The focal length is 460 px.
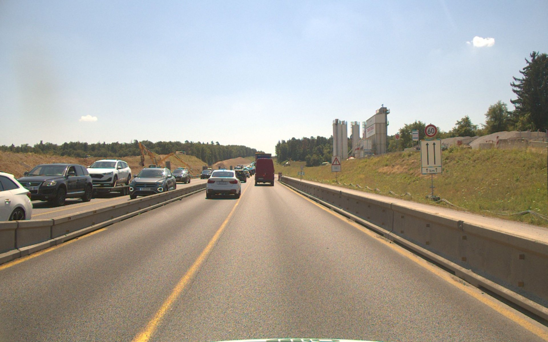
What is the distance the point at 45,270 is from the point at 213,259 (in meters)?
2.59

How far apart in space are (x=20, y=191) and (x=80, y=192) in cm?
1094

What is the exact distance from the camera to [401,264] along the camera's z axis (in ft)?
25.0

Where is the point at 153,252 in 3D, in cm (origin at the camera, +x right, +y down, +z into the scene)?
(-229, 148, 850)

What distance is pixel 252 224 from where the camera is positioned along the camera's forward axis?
1304 centimetres

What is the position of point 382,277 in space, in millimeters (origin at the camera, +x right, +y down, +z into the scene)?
(1512, 1515, 6714)

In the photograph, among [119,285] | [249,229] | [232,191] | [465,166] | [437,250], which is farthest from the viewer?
[465,166]

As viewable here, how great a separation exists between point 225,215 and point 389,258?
8506mm

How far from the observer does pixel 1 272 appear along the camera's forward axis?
6790 mm

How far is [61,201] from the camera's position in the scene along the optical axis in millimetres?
19107

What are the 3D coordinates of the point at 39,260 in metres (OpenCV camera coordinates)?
(-4.07, 1.50, 7.84)

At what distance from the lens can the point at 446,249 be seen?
7.59 meters

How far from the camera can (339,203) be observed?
17.7 metres

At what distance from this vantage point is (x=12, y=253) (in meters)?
7.56

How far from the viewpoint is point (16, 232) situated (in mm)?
7689

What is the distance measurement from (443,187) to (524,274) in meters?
28.1

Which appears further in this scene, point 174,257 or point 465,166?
point 465,166

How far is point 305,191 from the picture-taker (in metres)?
29.2

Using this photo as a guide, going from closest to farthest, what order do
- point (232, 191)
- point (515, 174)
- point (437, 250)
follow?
point (437, 250), point (232, 191), point (515, 174)

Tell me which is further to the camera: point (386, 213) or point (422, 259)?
point (386, 213)

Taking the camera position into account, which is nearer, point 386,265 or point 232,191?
point 386,265

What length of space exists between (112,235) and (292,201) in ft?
43.4

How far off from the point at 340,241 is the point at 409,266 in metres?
2.69
